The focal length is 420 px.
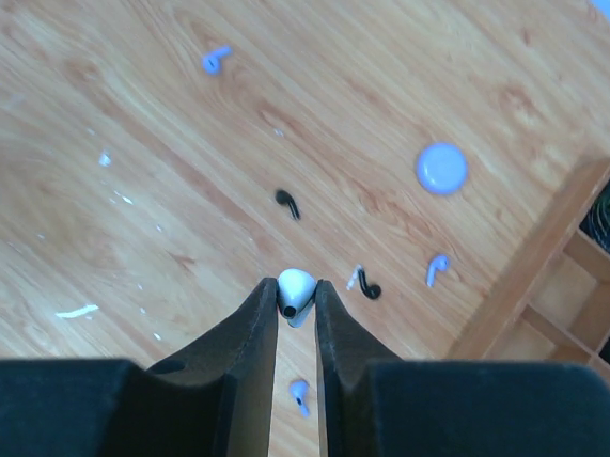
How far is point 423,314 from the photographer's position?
1.320ft

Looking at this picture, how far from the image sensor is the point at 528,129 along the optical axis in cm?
43.4

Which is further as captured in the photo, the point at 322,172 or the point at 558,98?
the point at 558,98

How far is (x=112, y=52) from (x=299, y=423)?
0.38m

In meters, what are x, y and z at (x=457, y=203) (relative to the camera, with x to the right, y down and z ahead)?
(0.155, -0.025, 0.417)

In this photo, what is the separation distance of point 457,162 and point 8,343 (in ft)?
1.43

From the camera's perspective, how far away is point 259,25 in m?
0.41

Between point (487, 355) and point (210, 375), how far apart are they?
0.35 metres

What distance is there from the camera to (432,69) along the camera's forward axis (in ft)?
1.40

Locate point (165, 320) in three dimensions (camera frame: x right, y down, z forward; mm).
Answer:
(-125, 83, 373)

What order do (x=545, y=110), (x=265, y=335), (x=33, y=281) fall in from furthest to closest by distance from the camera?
(x=545, y=110) → (x=33, y=281) → (x=265, y=335)

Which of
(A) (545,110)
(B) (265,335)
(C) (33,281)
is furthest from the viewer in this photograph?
(A) (545,110)

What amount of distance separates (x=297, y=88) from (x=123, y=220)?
0.673 feet

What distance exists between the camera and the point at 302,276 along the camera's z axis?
0.449 ft

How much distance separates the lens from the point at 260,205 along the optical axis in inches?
15.45

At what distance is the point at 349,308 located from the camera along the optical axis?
1.293ft

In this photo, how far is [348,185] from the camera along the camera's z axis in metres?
0.41

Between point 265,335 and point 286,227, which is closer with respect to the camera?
point 265,335

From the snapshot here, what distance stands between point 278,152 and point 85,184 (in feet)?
0.58

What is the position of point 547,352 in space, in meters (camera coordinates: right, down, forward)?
(0.246, 0.126, 0.409)

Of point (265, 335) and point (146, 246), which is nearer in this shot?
point (265, 335)

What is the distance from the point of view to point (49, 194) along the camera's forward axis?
37.1 centimetres

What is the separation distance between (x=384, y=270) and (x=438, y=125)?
15.9 cm
